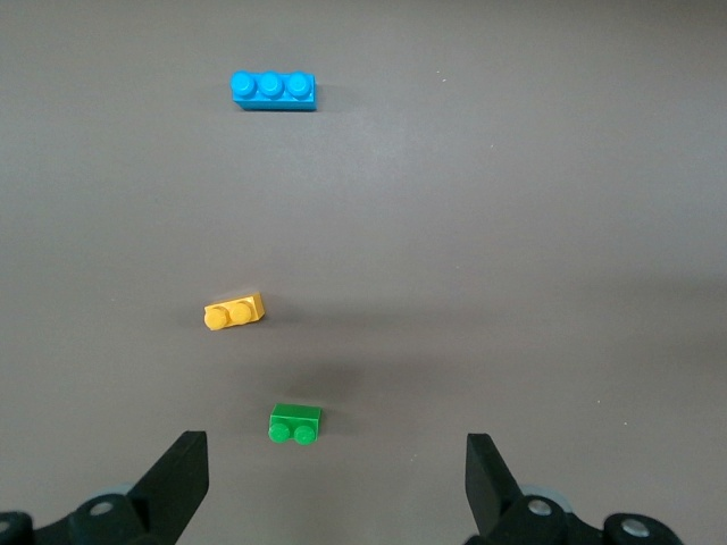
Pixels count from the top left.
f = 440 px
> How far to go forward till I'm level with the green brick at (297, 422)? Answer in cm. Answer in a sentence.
For the fingertips to be even with the green brick at (297, 422), the arm must advance 38.7 centimetres.
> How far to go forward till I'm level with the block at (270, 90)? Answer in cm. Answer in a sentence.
For the fingertips to be even with the block at (270, 90), the arm must advance 36.0 centimetres.
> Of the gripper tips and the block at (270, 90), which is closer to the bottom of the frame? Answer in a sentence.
The gripper tips are closer to the bottom edge than the block at (270, 90).
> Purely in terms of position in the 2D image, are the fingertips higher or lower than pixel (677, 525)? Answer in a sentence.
In the 2D image, the fingertips appear higher than pixel (677, 525).
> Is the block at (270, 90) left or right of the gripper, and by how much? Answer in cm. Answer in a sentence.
The sideways correction needed to align the end effector with the block at (270, 90) is 10.0 centimetres left.
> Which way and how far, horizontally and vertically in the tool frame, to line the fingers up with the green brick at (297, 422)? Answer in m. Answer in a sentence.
Aligning the claw with the green brick at (297, 422) in gripper coordinates takes 0.080 metres left and 0.159 metres down.
